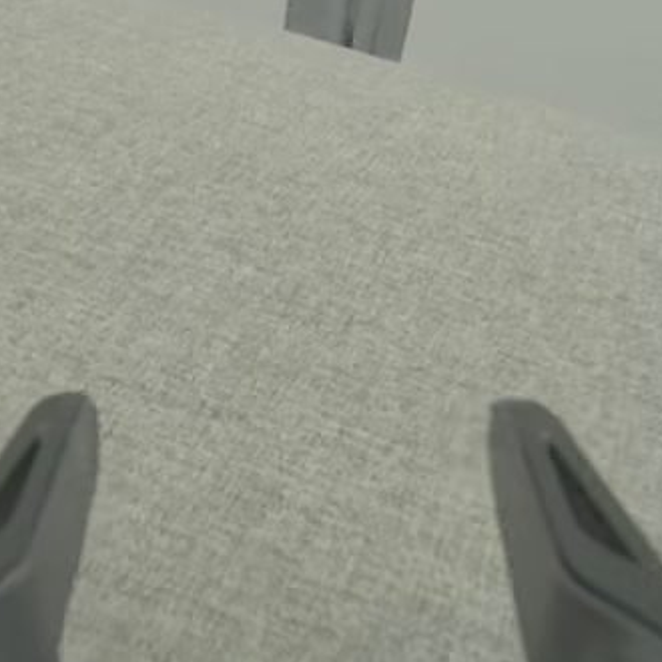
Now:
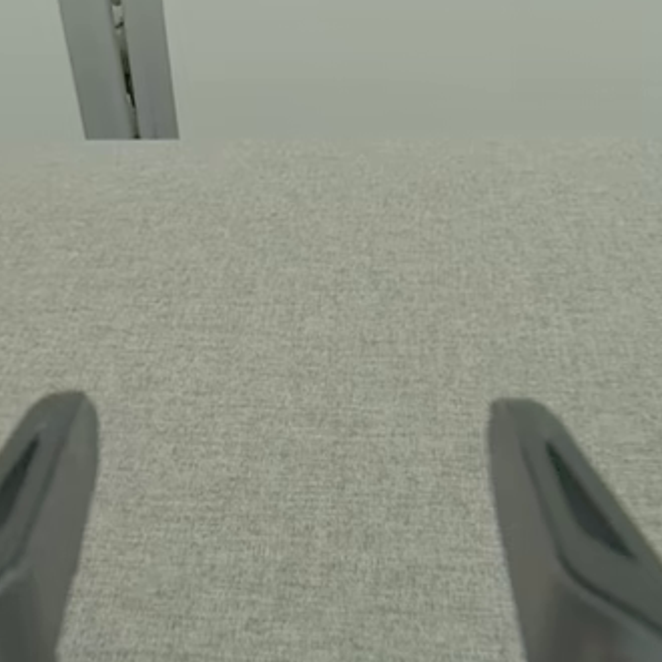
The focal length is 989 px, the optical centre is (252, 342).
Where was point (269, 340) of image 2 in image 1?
out of view
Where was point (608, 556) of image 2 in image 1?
on the gripper
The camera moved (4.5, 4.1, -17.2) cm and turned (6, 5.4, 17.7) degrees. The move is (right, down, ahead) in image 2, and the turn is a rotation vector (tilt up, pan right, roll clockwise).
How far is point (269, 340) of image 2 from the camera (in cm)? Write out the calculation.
In image 1: out of view, so can't triangulate
Estimated depth ≈ 30.5 cm
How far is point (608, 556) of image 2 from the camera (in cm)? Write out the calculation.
In image 1: it moves with the camera, so can't triangulate
Estimated depth ≈ 8.3 cm
